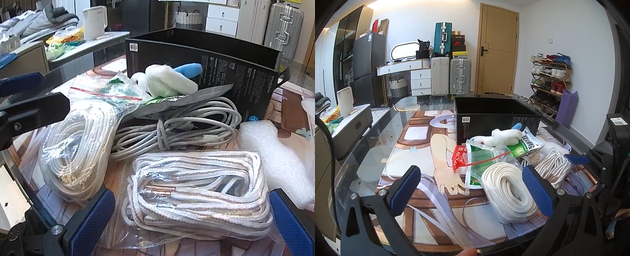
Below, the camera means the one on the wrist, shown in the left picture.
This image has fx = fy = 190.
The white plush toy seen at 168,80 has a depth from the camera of 148 millimetres.
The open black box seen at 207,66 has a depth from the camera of 164 millimetres.
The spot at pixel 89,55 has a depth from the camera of 435 millimetres.
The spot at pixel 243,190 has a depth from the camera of 96 millimetres.
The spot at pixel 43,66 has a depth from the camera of 656 millimetres.
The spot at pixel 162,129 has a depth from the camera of 142 millimetres.
